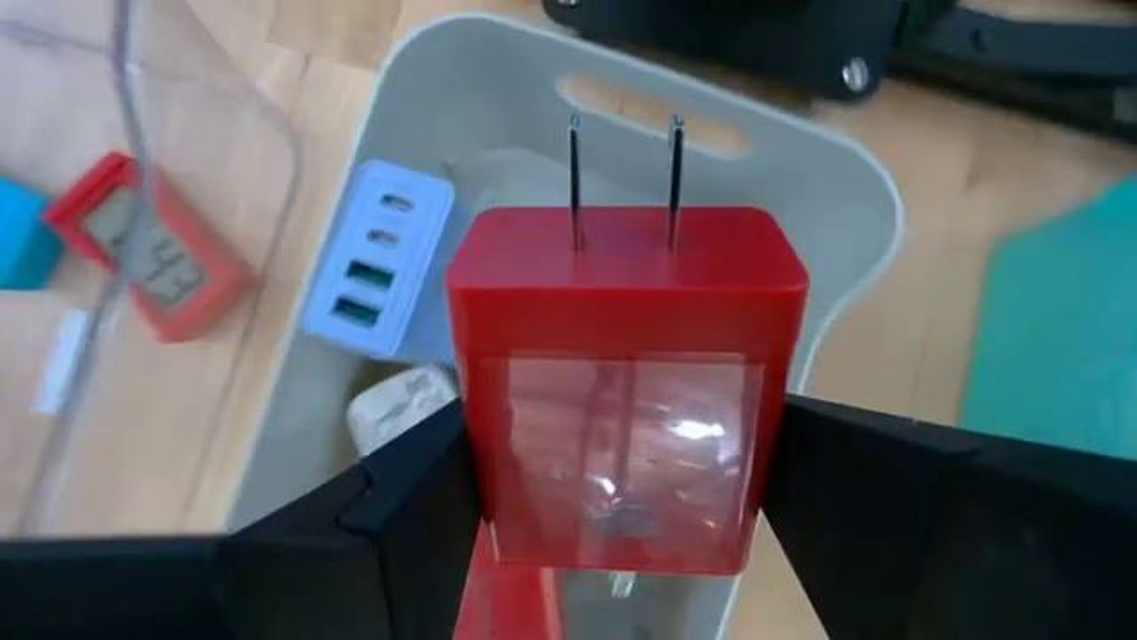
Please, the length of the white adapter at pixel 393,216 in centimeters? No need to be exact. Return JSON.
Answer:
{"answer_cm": 5}
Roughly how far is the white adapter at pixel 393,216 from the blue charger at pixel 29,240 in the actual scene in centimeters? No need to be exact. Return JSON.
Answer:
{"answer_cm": 16}
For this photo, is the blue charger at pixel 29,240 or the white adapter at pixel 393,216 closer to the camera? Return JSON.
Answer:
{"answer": "white adapter"}
